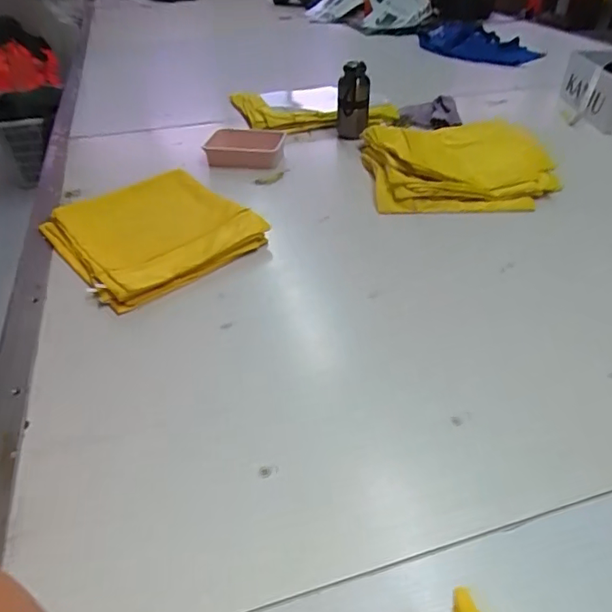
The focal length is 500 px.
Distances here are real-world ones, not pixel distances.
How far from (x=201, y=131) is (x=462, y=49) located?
1.526 meters

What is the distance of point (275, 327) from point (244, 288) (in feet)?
0.321

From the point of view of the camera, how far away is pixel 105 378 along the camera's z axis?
0.737 meters

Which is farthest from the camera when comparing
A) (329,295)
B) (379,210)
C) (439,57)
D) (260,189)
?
(439,57)

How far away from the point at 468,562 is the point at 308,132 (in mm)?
1100

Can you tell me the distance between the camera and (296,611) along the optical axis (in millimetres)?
414

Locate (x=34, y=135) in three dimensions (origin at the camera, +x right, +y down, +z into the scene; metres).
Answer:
(-1.323, -0.831, 2.424)

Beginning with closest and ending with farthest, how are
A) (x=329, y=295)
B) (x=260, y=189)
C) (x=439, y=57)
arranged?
(x=329, y=295) → (x=260, y=189) → (x=439, y=57)

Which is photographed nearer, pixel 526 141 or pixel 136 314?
pixel 136 314

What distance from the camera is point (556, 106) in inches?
57.79

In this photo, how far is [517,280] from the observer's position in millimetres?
745

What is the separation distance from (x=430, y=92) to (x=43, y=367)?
6.772ft

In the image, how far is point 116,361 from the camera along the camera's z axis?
2.404 feet

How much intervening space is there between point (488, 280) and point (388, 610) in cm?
48.2

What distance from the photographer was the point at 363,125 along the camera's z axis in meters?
1.297

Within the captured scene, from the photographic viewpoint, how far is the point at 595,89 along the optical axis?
4.391 feet

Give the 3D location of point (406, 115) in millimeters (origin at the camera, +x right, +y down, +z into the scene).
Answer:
(275, -523, 1371)

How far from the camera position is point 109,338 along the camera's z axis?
2.398 ft

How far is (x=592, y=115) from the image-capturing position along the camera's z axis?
1329 millimetres

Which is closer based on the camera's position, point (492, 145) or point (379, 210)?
point (379, 210)

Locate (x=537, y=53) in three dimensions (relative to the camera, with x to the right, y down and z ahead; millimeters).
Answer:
(957, -1044, 2068)

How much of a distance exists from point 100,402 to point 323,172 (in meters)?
0.654

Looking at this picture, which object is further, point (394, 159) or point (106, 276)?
point (394, 159)
